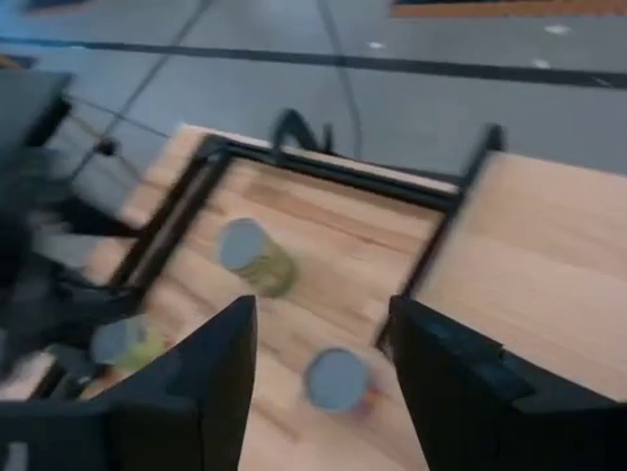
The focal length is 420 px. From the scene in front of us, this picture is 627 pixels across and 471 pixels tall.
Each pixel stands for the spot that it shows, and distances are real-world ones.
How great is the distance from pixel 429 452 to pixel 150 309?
24.42 inches

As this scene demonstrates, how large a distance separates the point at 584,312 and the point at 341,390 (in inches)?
8.89

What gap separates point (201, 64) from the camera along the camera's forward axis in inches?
101.39

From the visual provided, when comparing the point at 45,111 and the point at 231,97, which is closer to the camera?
the point at 45,111

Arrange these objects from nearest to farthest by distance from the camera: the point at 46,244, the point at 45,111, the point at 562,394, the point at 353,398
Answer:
the point at 562,394, the point at 46,244, the point at 353,398, the point at 45,111

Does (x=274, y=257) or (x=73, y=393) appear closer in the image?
(x=274, y=257)

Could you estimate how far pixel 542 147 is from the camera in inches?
57.50

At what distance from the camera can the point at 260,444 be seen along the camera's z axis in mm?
479

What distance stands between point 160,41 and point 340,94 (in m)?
1.730

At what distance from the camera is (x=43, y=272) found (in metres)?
0.311

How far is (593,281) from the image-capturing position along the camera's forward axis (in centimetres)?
30.0

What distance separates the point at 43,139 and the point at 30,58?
3938 millimetres

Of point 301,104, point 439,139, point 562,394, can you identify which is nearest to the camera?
point 562,394

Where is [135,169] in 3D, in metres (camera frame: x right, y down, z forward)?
(-0.994, -0.367, 2.311)

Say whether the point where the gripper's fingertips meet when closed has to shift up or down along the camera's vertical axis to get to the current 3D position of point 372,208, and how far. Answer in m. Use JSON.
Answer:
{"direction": "up", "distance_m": 0.055}

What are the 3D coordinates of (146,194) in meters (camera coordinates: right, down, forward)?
(-0.309, -0.076, 0.771)

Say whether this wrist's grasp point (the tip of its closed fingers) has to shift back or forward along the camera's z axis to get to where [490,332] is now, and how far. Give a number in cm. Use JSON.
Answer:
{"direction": "forward", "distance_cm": 19.8}

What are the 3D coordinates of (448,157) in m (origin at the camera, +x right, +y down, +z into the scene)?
(0.485, -0.281, 1.570)

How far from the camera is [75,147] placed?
258.4cm

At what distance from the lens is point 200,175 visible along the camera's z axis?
0.726 metres

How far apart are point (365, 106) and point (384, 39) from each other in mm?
414

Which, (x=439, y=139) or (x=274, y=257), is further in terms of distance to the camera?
(x=439, y=139)

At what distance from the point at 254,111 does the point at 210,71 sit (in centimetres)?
58.6

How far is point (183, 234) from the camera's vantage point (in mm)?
687

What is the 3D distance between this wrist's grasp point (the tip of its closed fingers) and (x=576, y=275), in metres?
0.265

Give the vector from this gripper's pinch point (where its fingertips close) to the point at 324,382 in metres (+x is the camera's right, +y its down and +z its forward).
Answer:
(0.006, 0.130, 0.324)

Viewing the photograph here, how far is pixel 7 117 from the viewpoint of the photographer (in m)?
0.866
